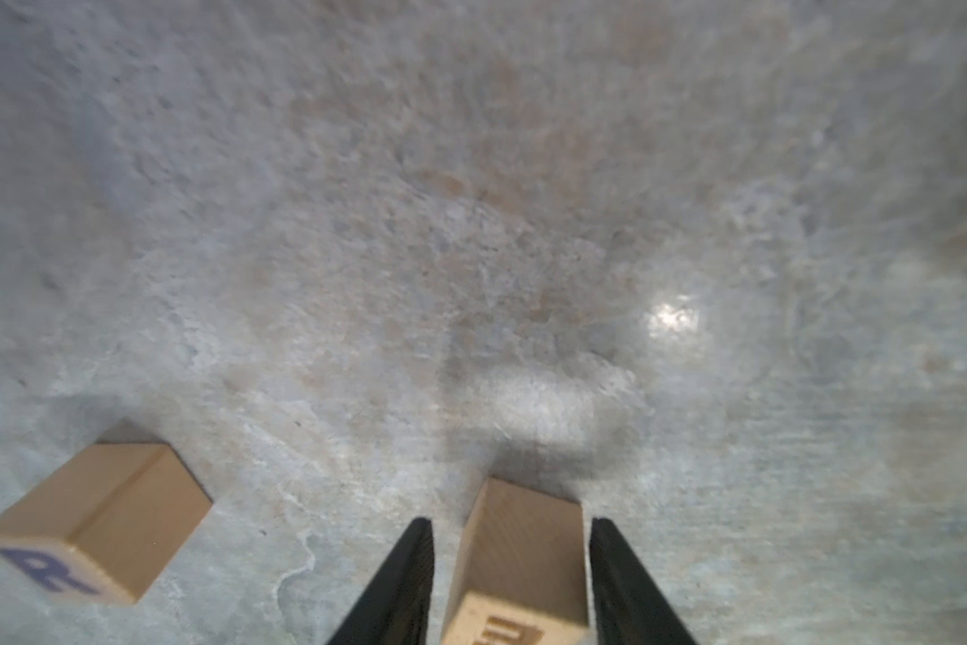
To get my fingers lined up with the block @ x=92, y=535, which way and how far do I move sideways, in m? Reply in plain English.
Approximately 0.109 m to the left.
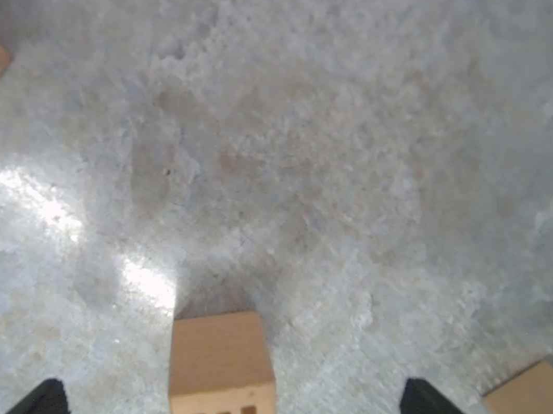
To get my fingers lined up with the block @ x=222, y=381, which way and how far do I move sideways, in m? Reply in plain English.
Approximately 0.006 m to the left.
